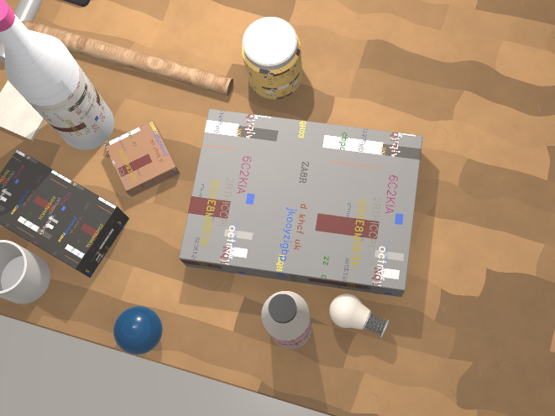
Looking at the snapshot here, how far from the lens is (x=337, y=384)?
3.038 ft

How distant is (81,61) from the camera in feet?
3.536

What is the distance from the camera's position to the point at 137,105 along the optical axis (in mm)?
1052

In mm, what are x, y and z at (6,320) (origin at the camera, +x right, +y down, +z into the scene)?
(-689, 287, 1907)

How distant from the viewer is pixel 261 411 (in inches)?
70.85

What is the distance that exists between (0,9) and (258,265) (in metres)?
0.408

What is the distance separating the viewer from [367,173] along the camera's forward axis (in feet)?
3.106

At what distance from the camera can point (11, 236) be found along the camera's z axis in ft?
3.315

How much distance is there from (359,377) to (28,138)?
559 mm

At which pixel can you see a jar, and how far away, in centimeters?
(272, 57), 94.5 centimeters

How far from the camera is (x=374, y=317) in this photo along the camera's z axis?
91.8cm

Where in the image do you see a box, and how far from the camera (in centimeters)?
(141, 158), 99.9 centimeters

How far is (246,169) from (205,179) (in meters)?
0.054

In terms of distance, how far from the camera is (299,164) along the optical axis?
3.137ft

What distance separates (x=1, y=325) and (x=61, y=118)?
1.140 meters

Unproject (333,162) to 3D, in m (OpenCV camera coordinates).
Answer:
(0.073, -0.059, 0.954)
